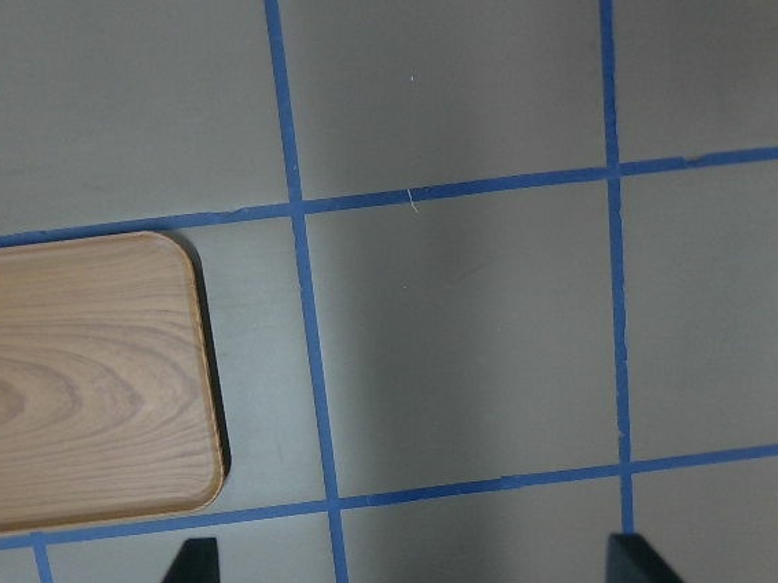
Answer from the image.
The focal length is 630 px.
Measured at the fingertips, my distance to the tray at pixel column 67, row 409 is 41 cm.
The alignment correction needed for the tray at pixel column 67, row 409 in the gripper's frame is 24 cm to the left and 5 cm down.
